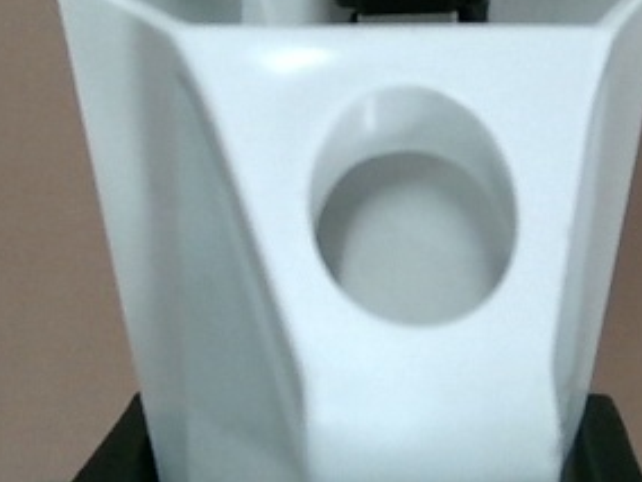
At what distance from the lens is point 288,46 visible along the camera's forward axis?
9.4 centimetres

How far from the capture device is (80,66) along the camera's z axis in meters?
0.112

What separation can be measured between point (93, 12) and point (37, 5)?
1.396 ft

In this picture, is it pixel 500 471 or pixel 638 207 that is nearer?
pixel 500 471

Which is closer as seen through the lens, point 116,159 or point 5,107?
point 116,159

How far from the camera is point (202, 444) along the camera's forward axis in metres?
0.126

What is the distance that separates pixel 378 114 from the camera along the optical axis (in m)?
0.098

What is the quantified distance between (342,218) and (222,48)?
2.6 centimetres

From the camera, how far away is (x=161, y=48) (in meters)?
0.096

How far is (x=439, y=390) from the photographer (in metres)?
0.103

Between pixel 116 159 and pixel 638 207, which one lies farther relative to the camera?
pixel 638 207

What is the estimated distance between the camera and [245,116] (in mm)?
95

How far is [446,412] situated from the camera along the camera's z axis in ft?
0.341

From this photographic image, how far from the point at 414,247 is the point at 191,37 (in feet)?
0.117

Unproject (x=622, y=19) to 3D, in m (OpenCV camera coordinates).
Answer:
(0.036, -0.026, 0.099)

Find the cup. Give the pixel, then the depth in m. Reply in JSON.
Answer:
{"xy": [229, 259], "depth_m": 0.103}

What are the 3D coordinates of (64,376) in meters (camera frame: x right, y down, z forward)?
(-0.135, 0.071, 0.500)

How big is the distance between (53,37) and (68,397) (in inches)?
7.71
